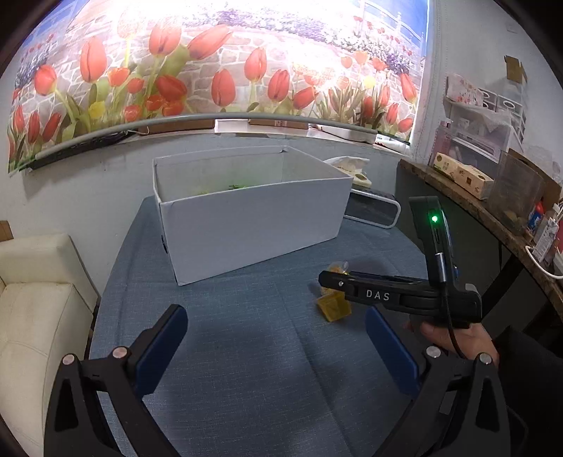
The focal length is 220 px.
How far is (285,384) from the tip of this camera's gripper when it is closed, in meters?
0.113

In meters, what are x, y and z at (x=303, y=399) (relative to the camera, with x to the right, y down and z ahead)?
(0.024, 0.149, 0.165)

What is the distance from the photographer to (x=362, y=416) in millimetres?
149

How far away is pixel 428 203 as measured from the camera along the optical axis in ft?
0.489

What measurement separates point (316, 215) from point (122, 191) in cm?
54.8

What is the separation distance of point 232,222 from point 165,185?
21.2 cm

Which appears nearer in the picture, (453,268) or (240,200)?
(453,268)

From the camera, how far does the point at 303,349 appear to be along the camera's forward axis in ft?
0.696

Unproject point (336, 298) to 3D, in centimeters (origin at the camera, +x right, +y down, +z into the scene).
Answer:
(6.8, 6.4, 24.0)

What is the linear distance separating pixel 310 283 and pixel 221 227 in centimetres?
14.1

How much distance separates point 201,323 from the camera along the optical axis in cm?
22.2

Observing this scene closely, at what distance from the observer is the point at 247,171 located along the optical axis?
0.438 meters

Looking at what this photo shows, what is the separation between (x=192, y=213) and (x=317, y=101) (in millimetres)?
527

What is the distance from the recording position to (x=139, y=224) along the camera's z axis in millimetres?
360

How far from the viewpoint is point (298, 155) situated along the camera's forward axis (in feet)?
1.388

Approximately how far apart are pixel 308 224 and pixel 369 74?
0.592m

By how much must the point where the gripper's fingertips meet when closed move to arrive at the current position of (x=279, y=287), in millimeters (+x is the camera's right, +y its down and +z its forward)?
(2, 23, 152)

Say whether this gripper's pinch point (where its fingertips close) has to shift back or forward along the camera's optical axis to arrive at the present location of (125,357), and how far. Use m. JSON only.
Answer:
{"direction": "back", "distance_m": 0.071}

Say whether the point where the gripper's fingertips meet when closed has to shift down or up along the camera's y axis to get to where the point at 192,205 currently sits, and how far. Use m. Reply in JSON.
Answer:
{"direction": "up", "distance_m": 0.073}

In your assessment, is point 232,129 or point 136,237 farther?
point 232,129

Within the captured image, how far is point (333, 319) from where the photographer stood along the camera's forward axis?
9.46 inches

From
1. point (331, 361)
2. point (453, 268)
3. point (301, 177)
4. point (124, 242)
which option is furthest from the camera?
point (301, 177)

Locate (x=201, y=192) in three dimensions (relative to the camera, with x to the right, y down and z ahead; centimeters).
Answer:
(-15.3, -10.1, 40.8)

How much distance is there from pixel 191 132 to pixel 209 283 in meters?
0.457

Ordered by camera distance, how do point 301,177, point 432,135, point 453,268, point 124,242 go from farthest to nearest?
point 432,135, point 301,177, point 124,242, point 453,268

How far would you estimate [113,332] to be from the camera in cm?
18.2

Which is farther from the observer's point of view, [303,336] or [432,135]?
[432,135]
